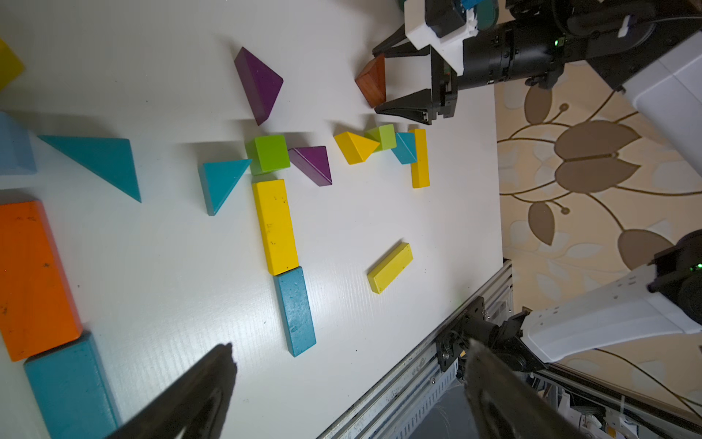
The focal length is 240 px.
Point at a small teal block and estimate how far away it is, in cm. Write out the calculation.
Location: (291, 288)
Endpoints: (287, 271), (303, 351)
Size in pixels = sqrt((303 - 287)**2 + (351 - 271)**2) = 82 px
True size ~ 8.8 cm
Depth = focal length * true size / size in pixels = 240 * 8.8 / 82 = 25.8 cm
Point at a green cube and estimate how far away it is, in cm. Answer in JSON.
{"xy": [267, 150], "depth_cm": 22.7}
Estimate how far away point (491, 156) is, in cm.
60.5
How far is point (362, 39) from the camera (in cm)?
33.1
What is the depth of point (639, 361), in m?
0.557
